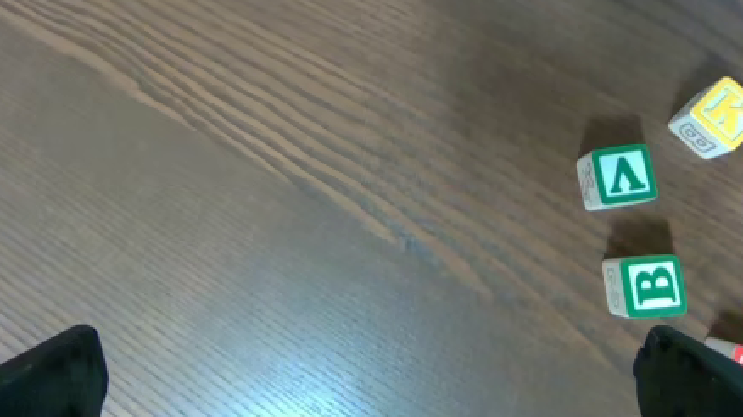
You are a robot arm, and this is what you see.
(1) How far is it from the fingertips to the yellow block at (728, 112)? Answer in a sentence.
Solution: The yellow block at (728, 112) is located 28.4 centimeters from the end effector's fingertips.
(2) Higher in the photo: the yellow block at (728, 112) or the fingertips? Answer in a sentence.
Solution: In the photo, the yellow block at (728, 112) appears higher than the fingertips.
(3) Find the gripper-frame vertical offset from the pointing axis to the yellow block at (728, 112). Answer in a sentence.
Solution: The up/down offset of the yellow block at (728, 112) from the tool axis, in gripper coordinates, is 3.1 centimeters down.
